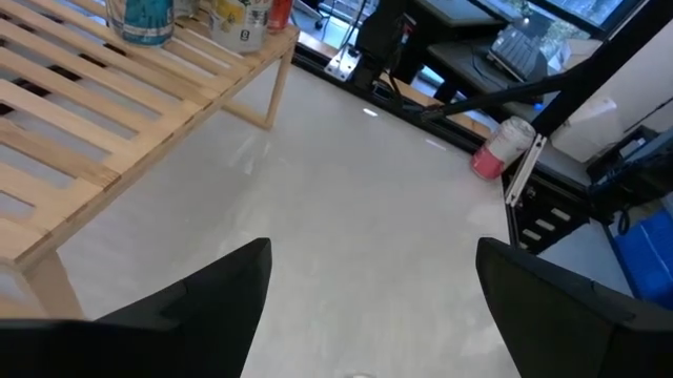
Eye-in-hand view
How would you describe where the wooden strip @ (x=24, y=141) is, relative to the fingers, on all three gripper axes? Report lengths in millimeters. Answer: left: 199 mm / up: 15 mm / forward: 103 mm
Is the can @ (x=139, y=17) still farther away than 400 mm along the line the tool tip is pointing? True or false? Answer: false
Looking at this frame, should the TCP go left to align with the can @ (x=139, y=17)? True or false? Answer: true
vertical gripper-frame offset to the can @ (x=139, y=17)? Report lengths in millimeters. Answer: up: 96 mm
